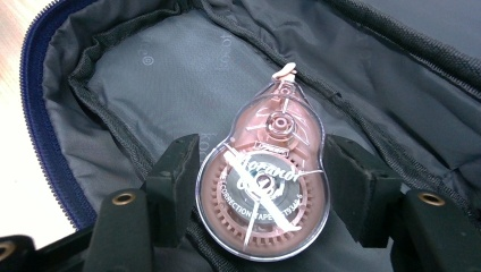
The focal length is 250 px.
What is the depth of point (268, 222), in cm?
7.8
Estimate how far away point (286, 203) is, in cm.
7.9
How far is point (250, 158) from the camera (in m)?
0.08
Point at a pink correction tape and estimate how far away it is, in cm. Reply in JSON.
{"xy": [262, 188], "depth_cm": 7.9}
